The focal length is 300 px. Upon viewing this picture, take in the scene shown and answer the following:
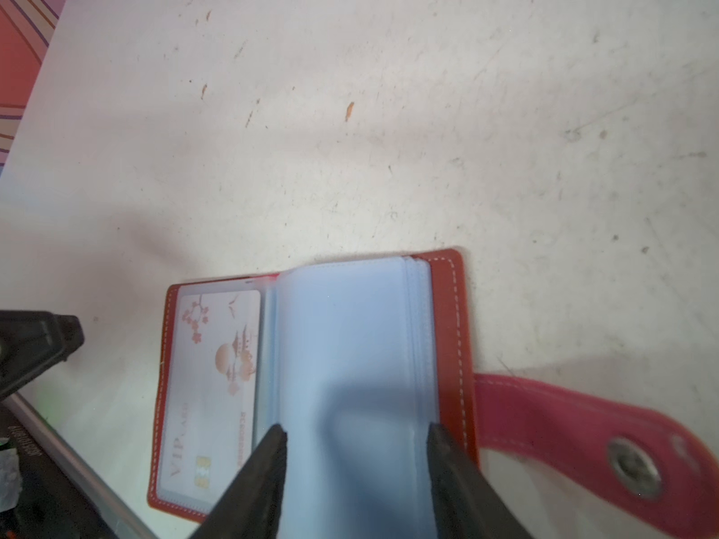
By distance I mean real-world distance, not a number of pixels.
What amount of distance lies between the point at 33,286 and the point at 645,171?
40.3 centimetres

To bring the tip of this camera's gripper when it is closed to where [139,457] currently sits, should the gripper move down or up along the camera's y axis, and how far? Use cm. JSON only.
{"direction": "down", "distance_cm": 4.7}

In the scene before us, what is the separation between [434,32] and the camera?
0.450ft

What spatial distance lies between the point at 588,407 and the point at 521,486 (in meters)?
0.030

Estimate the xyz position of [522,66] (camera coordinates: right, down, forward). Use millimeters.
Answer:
(63, -74, 118)

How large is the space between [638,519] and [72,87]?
489mm

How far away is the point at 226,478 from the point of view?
0.127 metres

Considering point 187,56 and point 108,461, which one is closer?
point 108,461

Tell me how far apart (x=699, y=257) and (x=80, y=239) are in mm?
350

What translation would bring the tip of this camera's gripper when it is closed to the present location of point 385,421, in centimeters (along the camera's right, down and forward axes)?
(1.2, -0.1, 1.1)

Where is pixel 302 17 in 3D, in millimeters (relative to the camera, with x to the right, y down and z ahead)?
(-33, -138, 176)

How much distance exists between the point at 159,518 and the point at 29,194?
329 millimetres

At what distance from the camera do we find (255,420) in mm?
127

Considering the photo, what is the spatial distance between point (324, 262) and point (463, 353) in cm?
6.9

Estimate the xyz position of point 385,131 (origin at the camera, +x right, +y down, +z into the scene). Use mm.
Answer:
(11, -59, 137)

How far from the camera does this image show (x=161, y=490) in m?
0.141

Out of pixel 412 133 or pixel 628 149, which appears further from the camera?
pixel 412 133

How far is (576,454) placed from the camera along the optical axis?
0.086m

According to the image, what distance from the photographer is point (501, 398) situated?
96 millimetres

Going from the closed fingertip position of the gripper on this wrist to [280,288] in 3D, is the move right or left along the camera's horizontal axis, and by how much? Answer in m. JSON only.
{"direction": "left", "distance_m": 0.032}

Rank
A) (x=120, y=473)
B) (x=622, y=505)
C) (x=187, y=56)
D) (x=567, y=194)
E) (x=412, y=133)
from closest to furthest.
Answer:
(x=622, y=505) < (x=567, y=194) < (x=412, y=133) < (x=120, y=473) < (x=187, y=56)

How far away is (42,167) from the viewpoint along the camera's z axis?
29.4cm

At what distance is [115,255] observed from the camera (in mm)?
208

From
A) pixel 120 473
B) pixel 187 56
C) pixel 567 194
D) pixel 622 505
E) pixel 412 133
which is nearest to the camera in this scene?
pixel 622 505

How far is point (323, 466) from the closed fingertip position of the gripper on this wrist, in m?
0.024

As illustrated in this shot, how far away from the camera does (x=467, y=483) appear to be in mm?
68

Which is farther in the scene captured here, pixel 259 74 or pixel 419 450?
pixel 259 74
